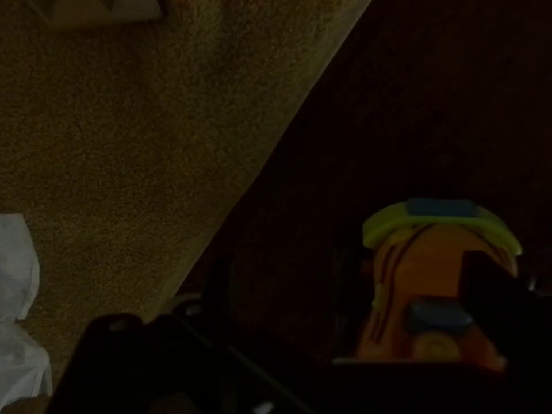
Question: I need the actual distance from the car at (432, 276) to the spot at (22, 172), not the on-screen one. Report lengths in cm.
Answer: 23.7 cm

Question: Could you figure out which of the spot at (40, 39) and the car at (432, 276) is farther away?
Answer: The spot at (40, 39)

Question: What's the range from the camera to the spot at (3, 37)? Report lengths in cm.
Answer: 22.0 cm

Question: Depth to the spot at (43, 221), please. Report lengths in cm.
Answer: 26.5 cm

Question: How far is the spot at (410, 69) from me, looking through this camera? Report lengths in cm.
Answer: 20.3 cm

